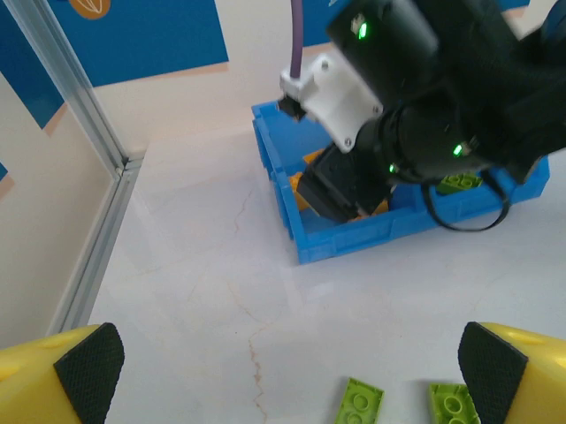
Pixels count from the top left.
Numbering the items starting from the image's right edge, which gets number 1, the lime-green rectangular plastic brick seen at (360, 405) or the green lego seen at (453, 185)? the green lego
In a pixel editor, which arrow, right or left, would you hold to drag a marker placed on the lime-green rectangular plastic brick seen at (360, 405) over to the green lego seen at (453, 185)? right
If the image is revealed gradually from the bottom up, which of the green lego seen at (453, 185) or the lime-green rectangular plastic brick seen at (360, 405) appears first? the lime-green rectangular plastic brick
